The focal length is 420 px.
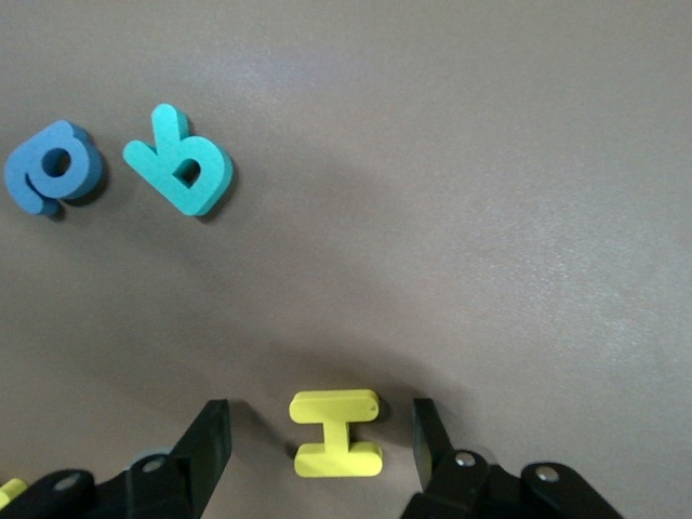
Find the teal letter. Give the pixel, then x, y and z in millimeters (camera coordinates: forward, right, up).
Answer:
(181, 162), at (143, -57, 34)

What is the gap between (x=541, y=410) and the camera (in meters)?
0.148

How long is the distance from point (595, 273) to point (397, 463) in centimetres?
9.8

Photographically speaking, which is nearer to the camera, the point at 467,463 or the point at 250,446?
the point at 467,463

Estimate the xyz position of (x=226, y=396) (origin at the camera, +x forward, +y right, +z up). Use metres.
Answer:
(0.157, -0.046, -0.051)

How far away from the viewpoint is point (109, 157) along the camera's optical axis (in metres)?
0.153

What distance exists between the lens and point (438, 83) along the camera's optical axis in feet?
0.468

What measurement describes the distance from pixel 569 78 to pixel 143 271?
6.51 inches

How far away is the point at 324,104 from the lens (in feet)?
0.478

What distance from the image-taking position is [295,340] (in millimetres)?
153

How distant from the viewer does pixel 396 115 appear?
0.473ft

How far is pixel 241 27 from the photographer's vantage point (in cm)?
14.6

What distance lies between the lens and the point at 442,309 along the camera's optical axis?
0.148 m

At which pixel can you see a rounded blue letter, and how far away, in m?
(53, 167), 0.151 m

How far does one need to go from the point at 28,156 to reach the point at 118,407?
9.8cm

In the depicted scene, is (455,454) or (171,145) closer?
(455,454)

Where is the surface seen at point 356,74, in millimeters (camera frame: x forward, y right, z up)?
(144, 3, 65)

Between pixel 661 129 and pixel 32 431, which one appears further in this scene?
pixel 32 431
